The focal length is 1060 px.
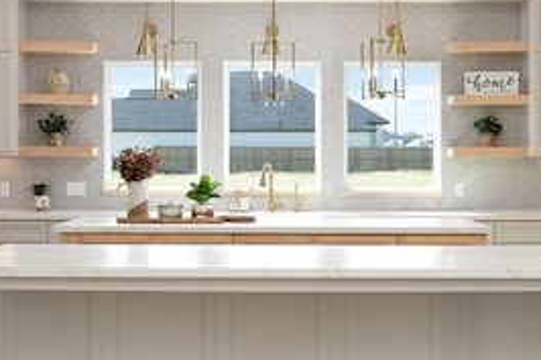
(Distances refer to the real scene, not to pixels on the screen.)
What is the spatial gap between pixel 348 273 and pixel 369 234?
8.30 feet

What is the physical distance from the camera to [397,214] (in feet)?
25.9

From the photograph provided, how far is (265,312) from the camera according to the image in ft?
14.0

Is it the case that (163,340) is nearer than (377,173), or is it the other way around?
(163,340)

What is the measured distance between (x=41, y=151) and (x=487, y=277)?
506 centimetres

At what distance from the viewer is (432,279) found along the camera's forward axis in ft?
12.5

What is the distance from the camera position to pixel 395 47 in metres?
6.28

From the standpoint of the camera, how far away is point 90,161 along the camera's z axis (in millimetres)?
8495

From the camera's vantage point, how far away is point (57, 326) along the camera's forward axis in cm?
428

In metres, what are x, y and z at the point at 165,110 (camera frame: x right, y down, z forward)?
(-0.85, -0.56, 8.58)

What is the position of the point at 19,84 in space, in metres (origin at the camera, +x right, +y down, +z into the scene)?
(-1.95, -0.74, 8.24)

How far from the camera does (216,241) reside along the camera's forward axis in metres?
6.54

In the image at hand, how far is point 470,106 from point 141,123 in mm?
2650

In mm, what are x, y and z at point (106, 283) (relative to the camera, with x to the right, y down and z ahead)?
(-594, 377, 3850)

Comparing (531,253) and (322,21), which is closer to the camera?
(531,253)

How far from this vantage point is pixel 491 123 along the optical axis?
326 inches

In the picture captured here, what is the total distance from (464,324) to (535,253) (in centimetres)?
43

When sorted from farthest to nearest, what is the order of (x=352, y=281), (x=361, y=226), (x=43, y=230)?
(x=43, y=230)
(x=361, y=226)
(x=352, y=281)

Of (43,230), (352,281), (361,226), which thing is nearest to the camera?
(352,281)

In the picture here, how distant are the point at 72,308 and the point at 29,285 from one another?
43 cm

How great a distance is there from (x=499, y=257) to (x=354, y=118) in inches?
174

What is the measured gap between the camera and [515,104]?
820 cm

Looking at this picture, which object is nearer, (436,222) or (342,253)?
(342,253)
